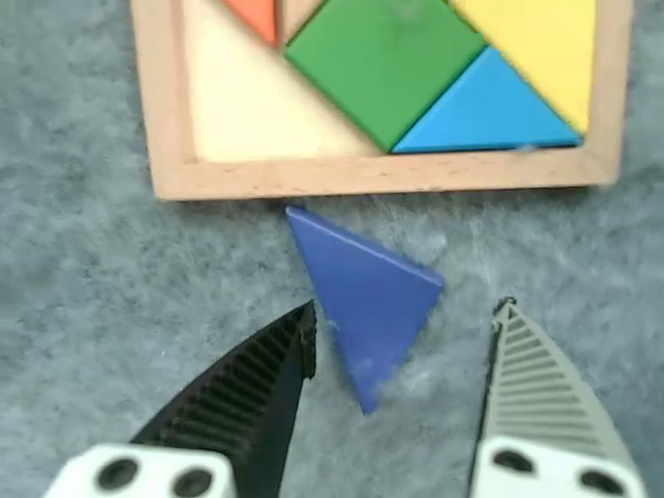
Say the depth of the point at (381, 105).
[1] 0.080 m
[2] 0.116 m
2
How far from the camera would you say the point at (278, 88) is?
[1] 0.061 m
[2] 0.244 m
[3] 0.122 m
3
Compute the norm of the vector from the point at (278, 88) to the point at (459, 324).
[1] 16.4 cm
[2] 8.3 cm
2
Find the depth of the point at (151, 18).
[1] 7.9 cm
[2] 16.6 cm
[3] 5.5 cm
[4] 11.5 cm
4
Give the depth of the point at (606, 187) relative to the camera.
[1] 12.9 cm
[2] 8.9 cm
1
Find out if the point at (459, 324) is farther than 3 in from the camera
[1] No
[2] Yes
2
